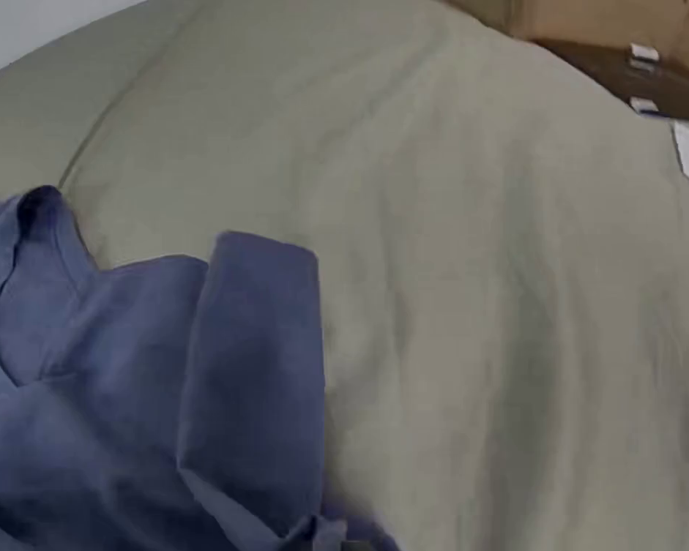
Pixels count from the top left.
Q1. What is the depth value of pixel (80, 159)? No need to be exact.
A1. ~27 centimeters.

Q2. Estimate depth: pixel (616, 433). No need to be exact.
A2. ~13 centimeters.

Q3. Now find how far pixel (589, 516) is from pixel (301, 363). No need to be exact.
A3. ~12 centimeters.

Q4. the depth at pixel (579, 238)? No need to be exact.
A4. ~19 centimeters.

